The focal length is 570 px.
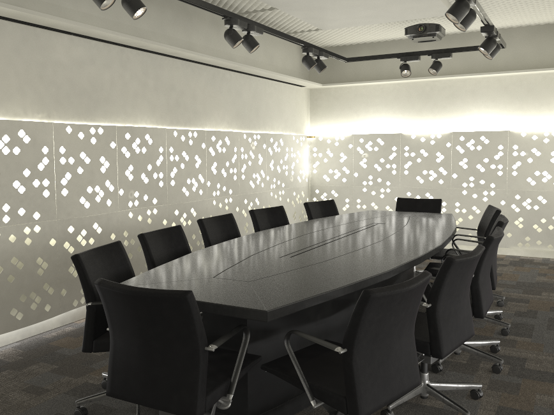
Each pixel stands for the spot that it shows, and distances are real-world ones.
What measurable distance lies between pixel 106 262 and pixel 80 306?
1.49 meters

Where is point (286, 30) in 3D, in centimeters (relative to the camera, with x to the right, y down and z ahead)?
(10, -189, 604)

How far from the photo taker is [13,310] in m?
3.56

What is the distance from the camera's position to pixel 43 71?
3.68m

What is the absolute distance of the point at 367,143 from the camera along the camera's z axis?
23.1 ft

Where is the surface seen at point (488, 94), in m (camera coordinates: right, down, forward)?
(2.40, -1.28, 6.49)

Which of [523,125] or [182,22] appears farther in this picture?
[523,125]

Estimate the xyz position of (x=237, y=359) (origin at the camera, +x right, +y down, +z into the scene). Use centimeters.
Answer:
(-15, 56, 210)

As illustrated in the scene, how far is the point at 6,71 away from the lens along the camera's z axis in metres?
3.44

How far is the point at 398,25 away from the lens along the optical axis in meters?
5.87

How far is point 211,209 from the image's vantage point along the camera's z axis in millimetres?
5432

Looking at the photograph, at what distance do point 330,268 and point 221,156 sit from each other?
121 inches

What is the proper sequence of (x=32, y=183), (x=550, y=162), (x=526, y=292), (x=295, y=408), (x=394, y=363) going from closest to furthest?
(x=394, y=363)
(x=295, y=408)
(x=32, y=183)
(x=526, y=292)
(x=550, y=162)

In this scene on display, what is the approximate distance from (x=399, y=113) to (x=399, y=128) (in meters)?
0.18

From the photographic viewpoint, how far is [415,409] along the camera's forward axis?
8.76ft

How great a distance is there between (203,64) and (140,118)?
1042 millimetres

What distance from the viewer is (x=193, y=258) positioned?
2914 mm

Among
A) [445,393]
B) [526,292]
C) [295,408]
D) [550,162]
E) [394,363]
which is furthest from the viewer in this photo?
[550,162]

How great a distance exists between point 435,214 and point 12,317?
3.36m

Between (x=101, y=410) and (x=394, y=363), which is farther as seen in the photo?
(x=101, y=410)

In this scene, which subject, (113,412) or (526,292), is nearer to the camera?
(113,412)

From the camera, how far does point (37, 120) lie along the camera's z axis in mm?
3658

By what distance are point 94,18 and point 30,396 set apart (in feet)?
8.69
